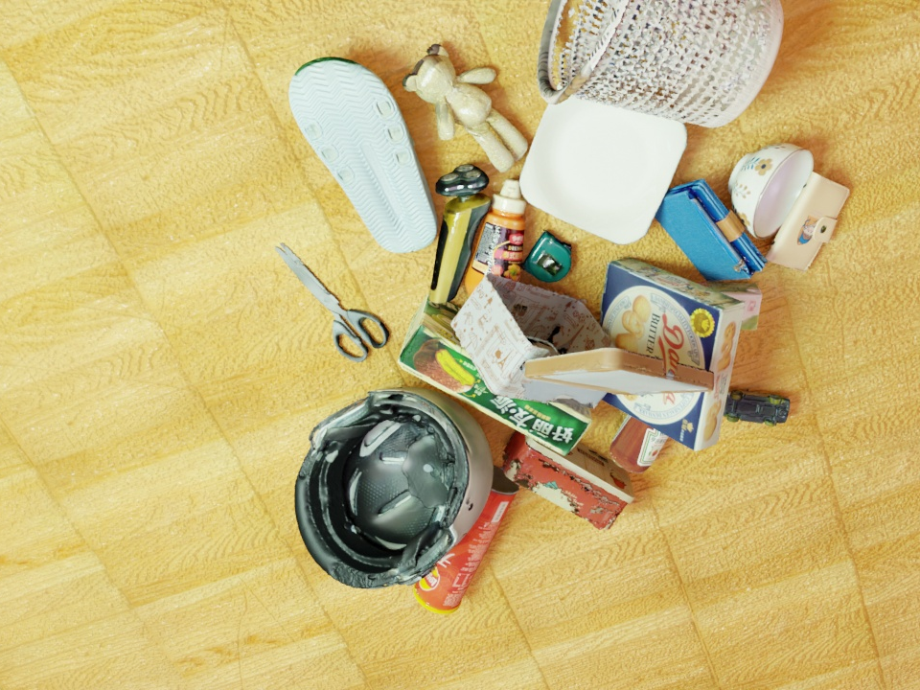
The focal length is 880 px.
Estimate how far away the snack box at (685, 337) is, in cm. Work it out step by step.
Edges: (672, 273), (672, 439)
Physical size ≈ 19.8 cm
Apparent size = 439 - 273 = 166 px
Depth = focal length * physical size / apparent size = 880 * 19.8 / 166 = 105.0 cm
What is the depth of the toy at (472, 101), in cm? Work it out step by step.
Edges: (427, 48), (512, 166)
Physical size ≈ 16.2 cm
Apparent size = sqrt((512 - 427)^2 + (166 - 48)^2) = 145 px
Depth = focal length * physical size / apparent size = 880 * 16.2 / 145 = 98.3 cm
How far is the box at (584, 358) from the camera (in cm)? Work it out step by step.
Edges: (453, 319), (708, 390)
Physical size ≈ 29.5 cm
Apparent size = sqrt((708 - 453)^2 + (390 - 319)^2) = 265 px
Depth = focal length * physical size / apparent size = 880 * 29.5 / 265 = 98.0 cm
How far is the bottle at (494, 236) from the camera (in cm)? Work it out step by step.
Edges: (508, 179), (471, 292)
Physical size ≈ 14.1 cm
Apparent size = sqrt((508 - 471)^2 + (292 - 179)^2) = 119 px
Depth = focal length * physical size / apparent size = 880 * 14.1 / 119 = 104.3 cm
